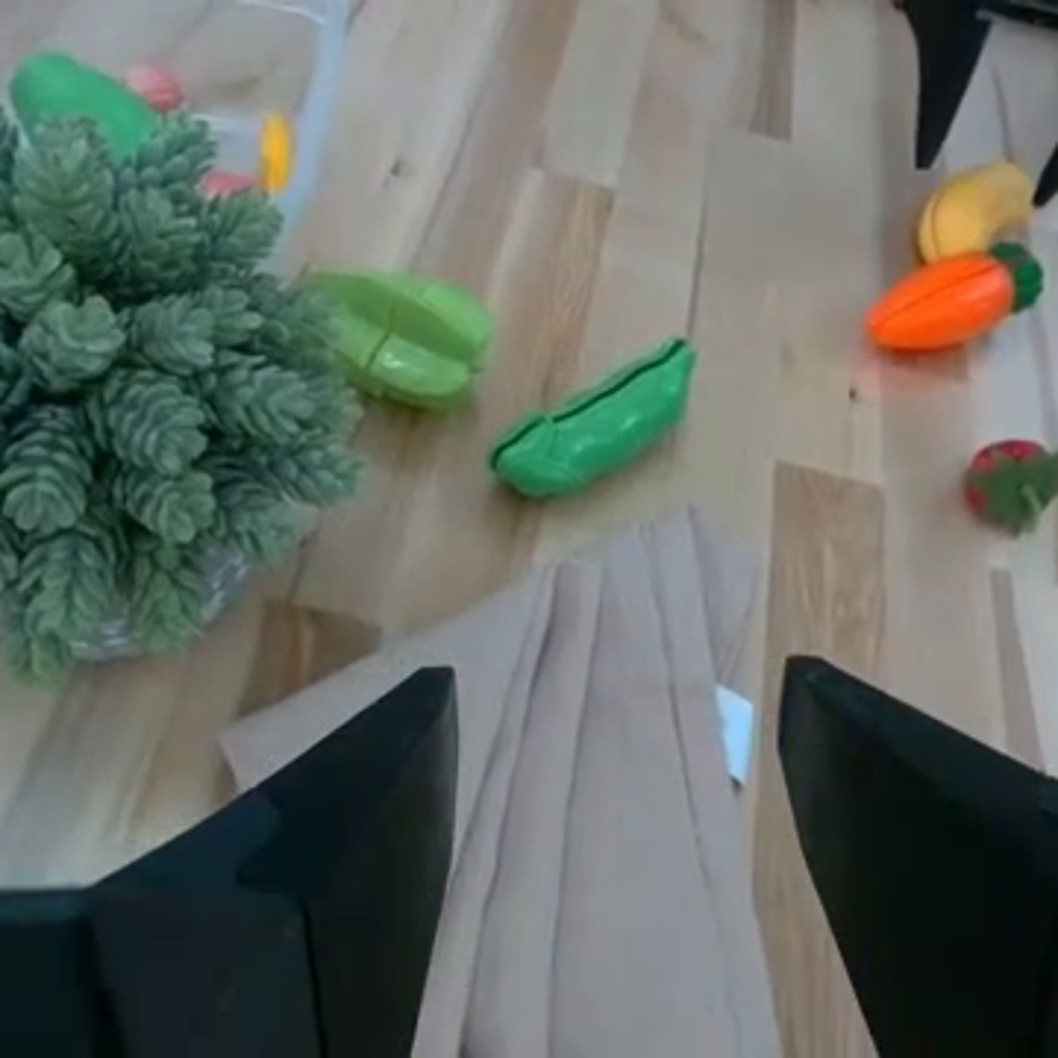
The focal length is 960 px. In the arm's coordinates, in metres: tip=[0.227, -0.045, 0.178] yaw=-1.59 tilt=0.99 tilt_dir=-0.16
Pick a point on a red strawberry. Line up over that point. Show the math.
Red strawberry: pixel (1018, 471)
Where the gripper would land: (419, 1001)
Error right in the picture ~ 0.216 m
Error up in the picture ~ 0.188 m
Picture right, in the arm's axes = (cos(yaw), sin(yaw)) = (cos(-1.59), sin(-1.59)) = (-0.019, -1.000)
Picture up, in the arm's axes = (-sin(yaw), cos(yaw)) = (1.000, -0.019)
Move = error right * picture right + error up * picture up = 0.216 * (-0.019, -1.000) + 0.188 * (1.000, -0.019) = (0.184, -0.220) m
New position = tip + move = (0.227, -0.045) + (0.184, -0.220) = (0.411, -0.265) m
Length of the move = sqrt(0.184**2 + (-0.220)**2) = 0.287 m
Lined up already (within 0.02 m)? 0.287 >= 0.02, so no
